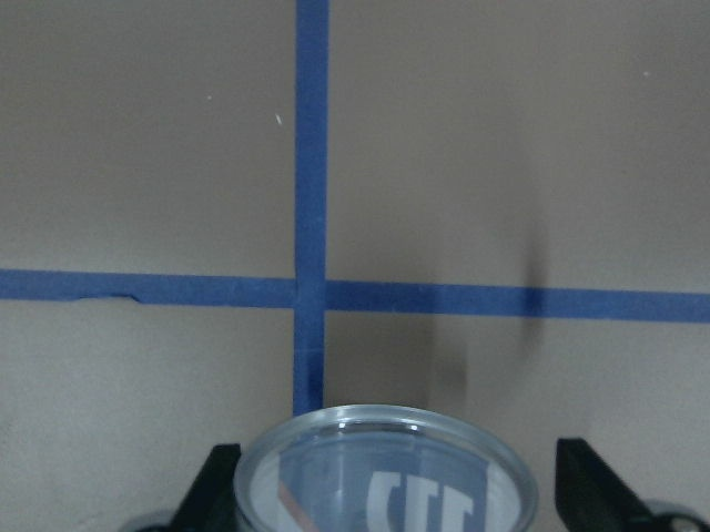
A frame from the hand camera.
[request] Tell me the distance from the viewpoint to the point at [265, 201]. In cm, please. Round it. Just the number.
[reply] 17
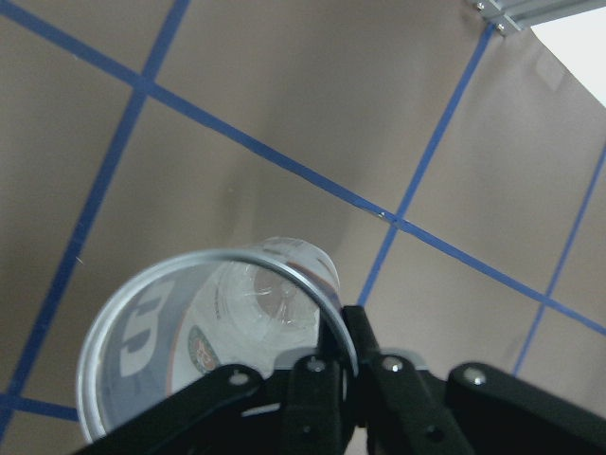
[request] Tell me the distance from the viewpoint to the point at [32, 317]. In cm, please. Round it. Just the number.
[reply] 30
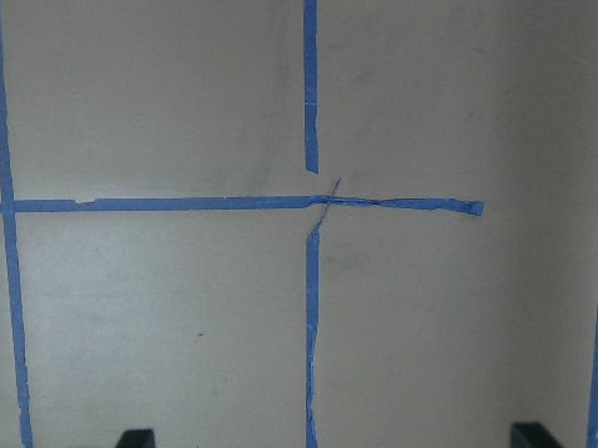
[request] Tell me the distance from the viewpoint to the point at [470, 387]. In cm, please. Round it. Just the number.
[reply] 48
